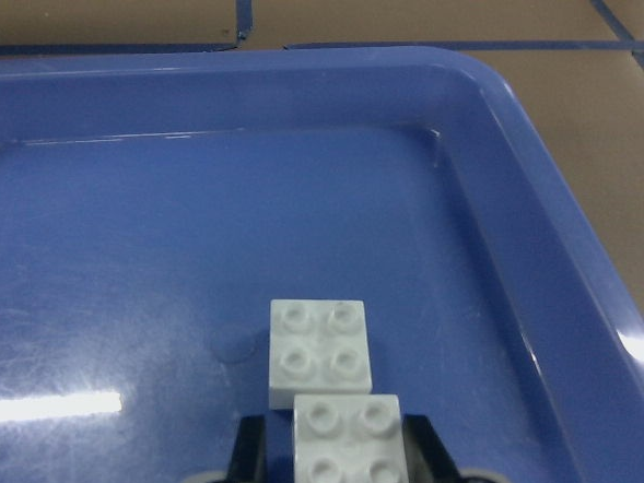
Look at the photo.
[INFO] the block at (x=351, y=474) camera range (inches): 5.6
